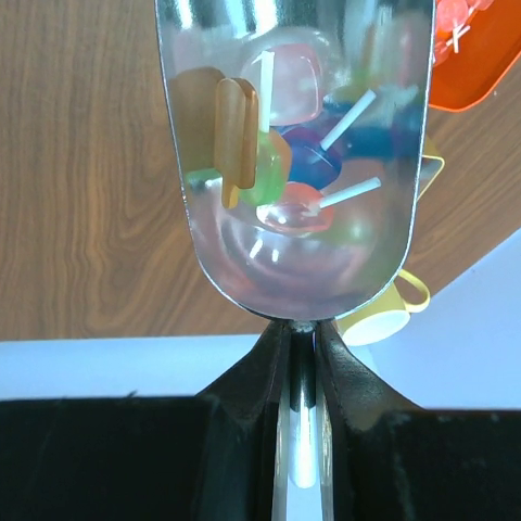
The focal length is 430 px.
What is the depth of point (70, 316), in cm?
46.5
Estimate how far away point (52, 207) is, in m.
0.336
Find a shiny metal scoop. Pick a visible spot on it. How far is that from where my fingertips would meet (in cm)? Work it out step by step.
Where the fingertips would meet: at (303, 318), depth ≈ 14.9 cm
Shiny metal scoop: at (343, 49), depth ≈ 8.8 cm
Ahead = object depth - fingertip depth = 8.8 - 14.9 = -6.1 cm
Right of the fingertips ≈ 0.9 cm
Down from the fingertips ≈ -6.3 cm
Straight-line distance = √(ahead² + right² + down²) = √((-6.1)² + 0.9² + (-6.3)²) = 8.8 cm
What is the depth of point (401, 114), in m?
0.096
